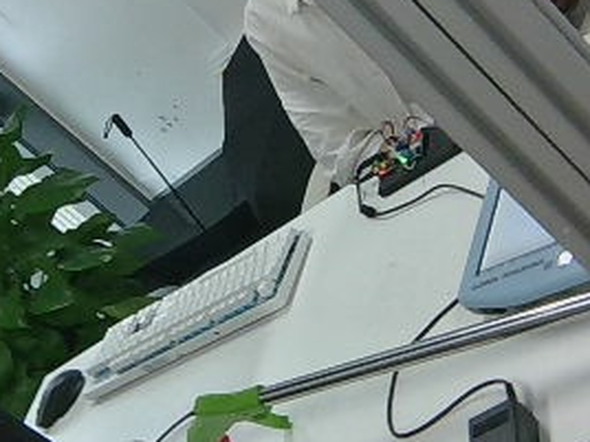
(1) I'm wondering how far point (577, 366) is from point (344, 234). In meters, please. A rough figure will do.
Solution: About 0.48 meters
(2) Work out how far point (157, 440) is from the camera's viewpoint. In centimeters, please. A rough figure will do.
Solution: About 126 centimeters
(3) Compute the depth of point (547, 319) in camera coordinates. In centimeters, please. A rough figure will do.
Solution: About 81 centimeters
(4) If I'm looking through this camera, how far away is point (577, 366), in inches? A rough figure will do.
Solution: About 32 inches
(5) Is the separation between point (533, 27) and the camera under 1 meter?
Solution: Yes
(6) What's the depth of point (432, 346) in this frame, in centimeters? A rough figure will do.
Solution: About 86 centimeters
